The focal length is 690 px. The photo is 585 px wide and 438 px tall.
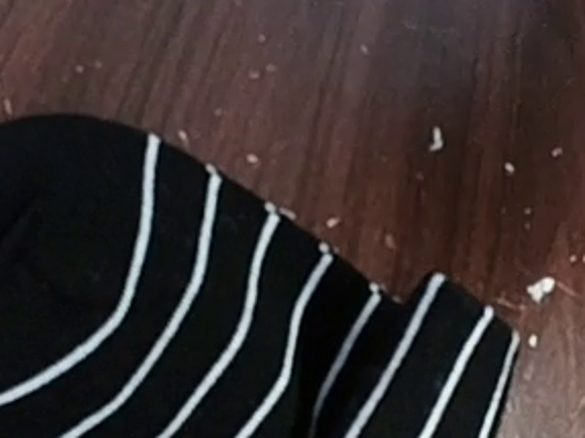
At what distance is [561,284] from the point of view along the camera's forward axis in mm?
149

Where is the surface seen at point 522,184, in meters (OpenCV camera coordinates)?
(0.054, -0.008, 0.156)

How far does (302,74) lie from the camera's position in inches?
5.75

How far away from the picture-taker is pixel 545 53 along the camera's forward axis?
0.178 metres

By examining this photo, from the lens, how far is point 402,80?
6.10 inches

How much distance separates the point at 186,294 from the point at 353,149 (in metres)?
0.050

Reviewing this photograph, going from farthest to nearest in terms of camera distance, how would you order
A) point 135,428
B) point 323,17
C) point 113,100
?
point 323,17, point 113,100, point 135,428

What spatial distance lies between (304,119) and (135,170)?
0.039 metres

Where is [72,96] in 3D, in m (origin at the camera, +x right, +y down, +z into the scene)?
(-0.042, -0.023, 0.126)

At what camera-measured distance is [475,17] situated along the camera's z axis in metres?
0.173

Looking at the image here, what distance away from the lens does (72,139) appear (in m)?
0.119

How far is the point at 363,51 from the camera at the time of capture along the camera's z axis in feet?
0.506

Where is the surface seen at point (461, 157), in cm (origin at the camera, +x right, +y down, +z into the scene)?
(3.8, -1.4, 15.2)

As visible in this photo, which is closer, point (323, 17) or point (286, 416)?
point (286, 416)

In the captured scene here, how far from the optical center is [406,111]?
15.2 cm

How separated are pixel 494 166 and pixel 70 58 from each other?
0.097 meters

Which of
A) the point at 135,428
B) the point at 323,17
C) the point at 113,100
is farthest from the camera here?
the point at 323,17

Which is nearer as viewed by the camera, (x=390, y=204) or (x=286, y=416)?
(x=286, y=416)

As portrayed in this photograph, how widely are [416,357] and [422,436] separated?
0.046ft

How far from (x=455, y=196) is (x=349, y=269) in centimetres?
3.4

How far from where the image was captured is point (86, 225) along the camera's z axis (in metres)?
0.112

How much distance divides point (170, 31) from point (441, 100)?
64mm

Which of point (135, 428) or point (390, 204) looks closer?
point (135, 428)
